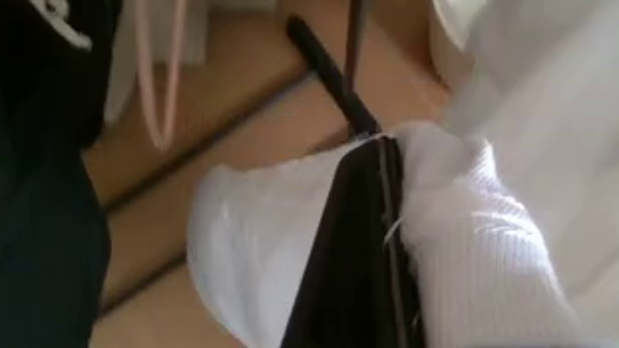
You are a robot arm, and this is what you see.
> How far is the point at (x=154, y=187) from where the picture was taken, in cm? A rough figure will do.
~134 centimetres
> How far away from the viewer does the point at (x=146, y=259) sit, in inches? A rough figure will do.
~52 inches
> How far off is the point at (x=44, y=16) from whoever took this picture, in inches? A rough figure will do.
~19 inches
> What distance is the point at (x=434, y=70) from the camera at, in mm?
~1355 millimetres
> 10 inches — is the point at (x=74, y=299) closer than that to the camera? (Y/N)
N
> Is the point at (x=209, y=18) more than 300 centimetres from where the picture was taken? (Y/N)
N
